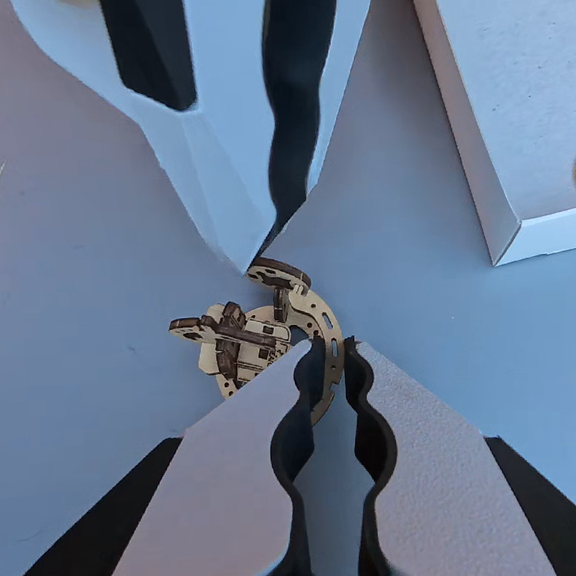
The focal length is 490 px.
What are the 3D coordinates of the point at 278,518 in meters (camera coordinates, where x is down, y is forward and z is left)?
(0.037, 0.073, 0.001)

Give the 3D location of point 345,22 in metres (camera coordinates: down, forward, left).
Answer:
(-0.057, 0.124, -0.014)

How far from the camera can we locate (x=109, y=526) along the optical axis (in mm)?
75

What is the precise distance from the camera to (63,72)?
0.23 meters

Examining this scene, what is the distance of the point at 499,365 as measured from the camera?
0.16 m

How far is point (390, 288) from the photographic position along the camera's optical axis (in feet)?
0.57

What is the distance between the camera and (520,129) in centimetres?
18.5

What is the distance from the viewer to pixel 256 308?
171 millimetres

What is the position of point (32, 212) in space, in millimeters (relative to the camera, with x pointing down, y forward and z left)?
(-24, 208, 94)

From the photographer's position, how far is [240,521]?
0.241ft

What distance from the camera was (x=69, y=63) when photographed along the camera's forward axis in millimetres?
121

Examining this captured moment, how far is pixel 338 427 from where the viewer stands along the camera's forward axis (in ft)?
0.53
